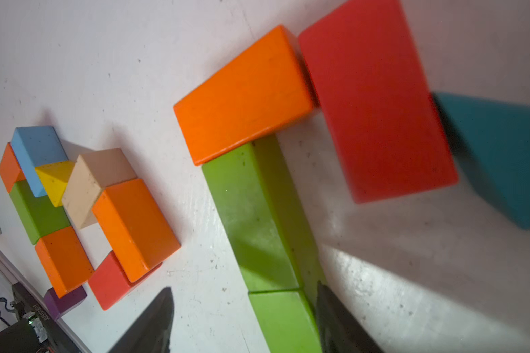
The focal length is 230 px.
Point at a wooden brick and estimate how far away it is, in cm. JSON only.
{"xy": [139, 234], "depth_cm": 16.0}
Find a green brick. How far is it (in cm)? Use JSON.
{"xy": [44, 218], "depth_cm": 25.0}
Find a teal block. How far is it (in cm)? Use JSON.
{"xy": [516, 146], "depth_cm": 5.9}
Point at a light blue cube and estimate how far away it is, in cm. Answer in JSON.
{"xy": [35, 143], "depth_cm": 22.0}
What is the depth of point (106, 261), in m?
0.18
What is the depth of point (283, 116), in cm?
8.8
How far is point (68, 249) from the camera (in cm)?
25.2
